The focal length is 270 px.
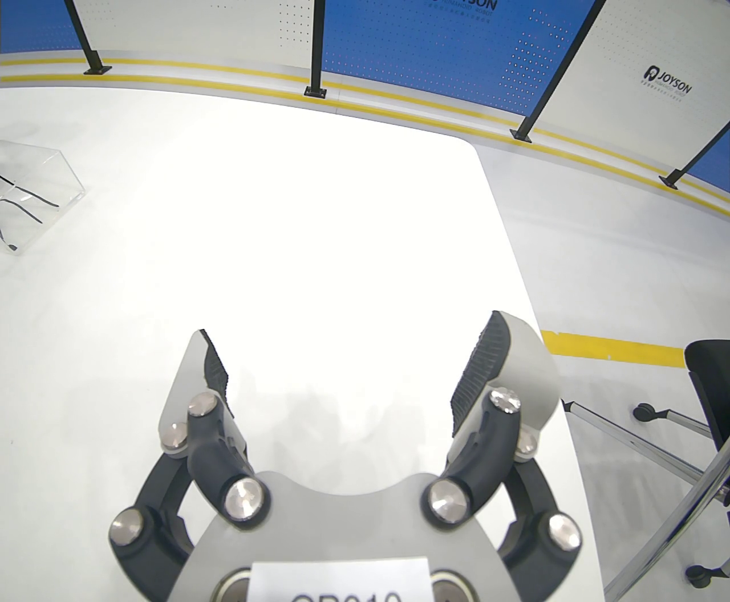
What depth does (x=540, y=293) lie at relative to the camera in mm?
1100

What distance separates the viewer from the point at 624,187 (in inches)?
71.44

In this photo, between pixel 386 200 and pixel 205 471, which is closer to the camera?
pixel 205 471

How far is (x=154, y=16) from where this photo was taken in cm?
125.4

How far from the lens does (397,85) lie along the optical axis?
1.729 metres

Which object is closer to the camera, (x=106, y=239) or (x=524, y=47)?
(x=106, y=239)

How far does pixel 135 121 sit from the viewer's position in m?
0.337

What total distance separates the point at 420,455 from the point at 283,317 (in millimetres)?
135

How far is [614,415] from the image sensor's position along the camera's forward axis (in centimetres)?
86.0

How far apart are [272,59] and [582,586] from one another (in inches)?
82.58

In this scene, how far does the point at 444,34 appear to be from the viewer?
58.80 inches

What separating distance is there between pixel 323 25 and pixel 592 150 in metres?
2.138

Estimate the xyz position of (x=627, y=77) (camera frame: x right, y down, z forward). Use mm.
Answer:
(1864, -1514, 1638)

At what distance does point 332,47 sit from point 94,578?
6.851 ft

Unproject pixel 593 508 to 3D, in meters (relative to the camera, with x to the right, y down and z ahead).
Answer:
(0.679, 0.589, 0.724)

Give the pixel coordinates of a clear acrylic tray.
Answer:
(68, 171)

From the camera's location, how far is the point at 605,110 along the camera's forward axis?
6.019ft
